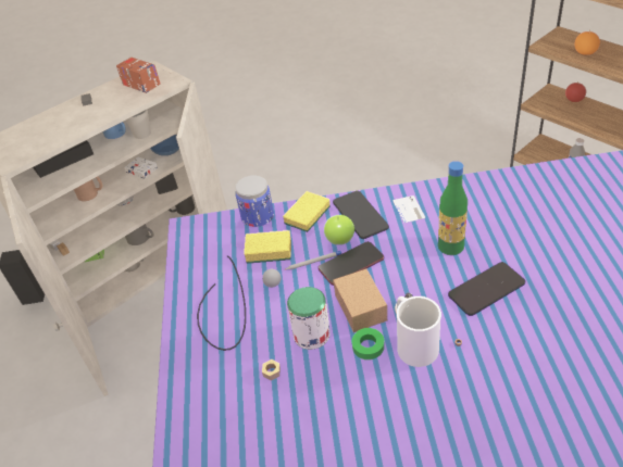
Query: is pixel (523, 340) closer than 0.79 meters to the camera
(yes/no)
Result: No
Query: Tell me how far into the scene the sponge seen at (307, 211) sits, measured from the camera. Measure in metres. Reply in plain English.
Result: The sponge seen at (307, 211) sits about 1.54 meters away.
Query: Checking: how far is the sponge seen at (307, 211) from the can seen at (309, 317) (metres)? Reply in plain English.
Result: Best guess: 0.39 meters.
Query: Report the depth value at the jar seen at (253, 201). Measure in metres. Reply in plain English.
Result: I'd say 1.50 meters.
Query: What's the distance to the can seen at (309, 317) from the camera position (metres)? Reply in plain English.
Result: It's about 1.21 meters away.
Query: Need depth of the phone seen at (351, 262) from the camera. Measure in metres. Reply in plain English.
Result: Around 1.43 meters.
